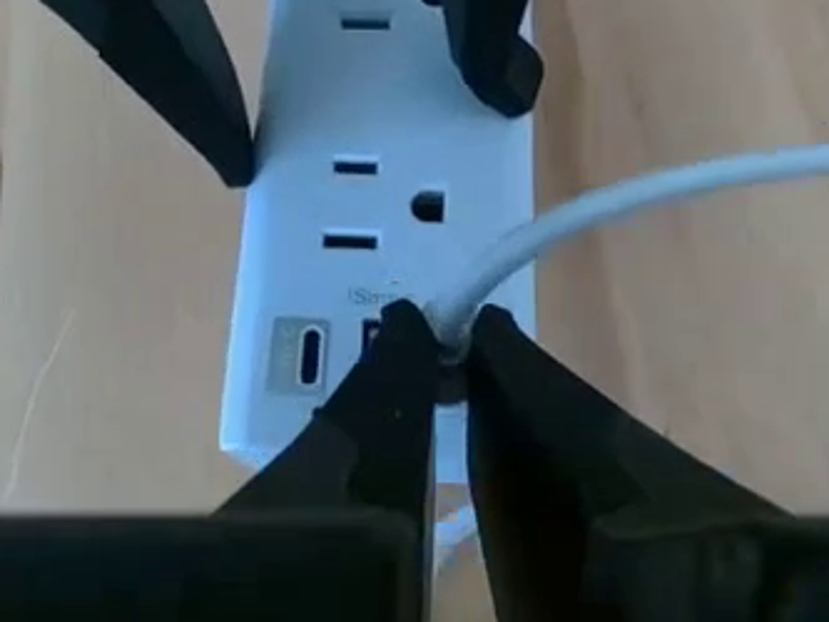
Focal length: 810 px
* **distance, fingertips to the USB plug at (451, 329) (m):** 0.011
